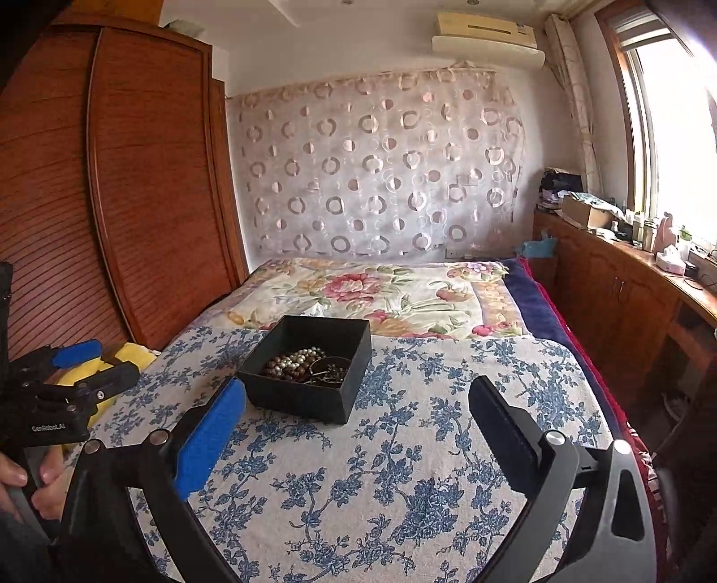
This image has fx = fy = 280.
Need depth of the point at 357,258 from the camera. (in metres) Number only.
2.26
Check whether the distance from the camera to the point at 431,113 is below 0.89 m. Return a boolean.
False
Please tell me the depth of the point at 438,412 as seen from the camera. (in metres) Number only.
0.28
